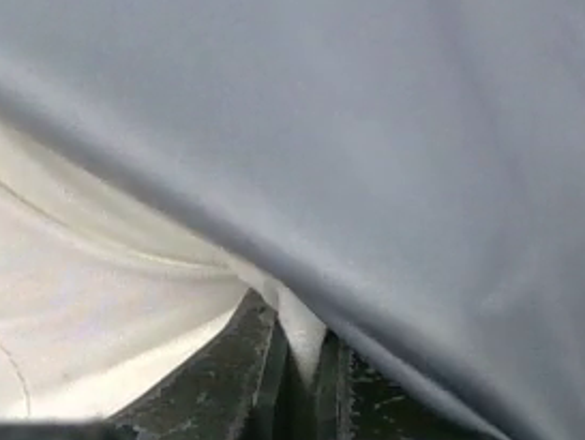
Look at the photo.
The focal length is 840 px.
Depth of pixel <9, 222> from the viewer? roughly 14.2 centimeters
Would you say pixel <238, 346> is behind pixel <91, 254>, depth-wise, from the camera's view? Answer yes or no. no
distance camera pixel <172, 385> roughly 9.5 centimeters
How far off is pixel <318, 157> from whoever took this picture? roughly 10.8 centimeters
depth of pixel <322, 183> roughly 10.7 centimeters
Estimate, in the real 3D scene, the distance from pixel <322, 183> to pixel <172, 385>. roughly 3.1 centimeters
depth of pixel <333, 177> roughly 10.7 centimeters
